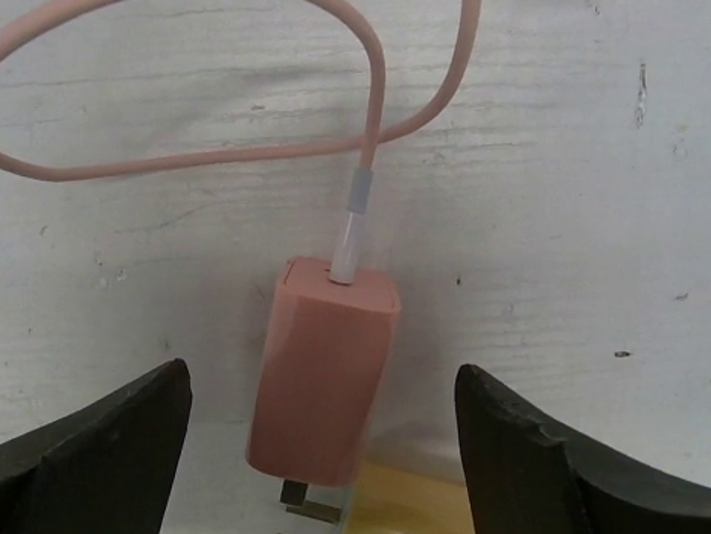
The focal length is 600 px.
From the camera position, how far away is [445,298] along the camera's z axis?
163mm

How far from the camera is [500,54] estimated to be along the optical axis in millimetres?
153

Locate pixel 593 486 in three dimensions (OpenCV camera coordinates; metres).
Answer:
(0.031, 0.028, 0.075)

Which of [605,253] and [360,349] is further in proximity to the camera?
[605,253]

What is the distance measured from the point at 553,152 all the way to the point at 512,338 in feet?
0.166

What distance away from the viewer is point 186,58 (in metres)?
0.152

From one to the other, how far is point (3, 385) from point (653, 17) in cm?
19.9

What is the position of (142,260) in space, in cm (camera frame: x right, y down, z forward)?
(-5.7, -0.2, 16.0)

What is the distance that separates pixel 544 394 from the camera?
169 mm

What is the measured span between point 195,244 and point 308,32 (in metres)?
0.061

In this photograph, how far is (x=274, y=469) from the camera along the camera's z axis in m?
0.127

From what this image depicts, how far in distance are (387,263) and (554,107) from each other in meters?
0.058

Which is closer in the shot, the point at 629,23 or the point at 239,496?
the point at 629,23

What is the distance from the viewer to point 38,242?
159 mm

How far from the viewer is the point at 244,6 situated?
5.89 inches

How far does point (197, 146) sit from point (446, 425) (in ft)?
0.337

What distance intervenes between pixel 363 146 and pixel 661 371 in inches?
4.14

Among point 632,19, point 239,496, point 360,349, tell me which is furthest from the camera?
point 239,496

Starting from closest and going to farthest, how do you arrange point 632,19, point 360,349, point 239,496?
point 360,349
point 632,19
point 239,496

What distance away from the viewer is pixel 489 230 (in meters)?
0.160

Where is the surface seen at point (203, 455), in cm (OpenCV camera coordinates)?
(-4.5, 5.5, 17.0)

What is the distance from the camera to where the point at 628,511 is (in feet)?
0.201

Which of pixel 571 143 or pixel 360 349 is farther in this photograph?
pixel 571 143
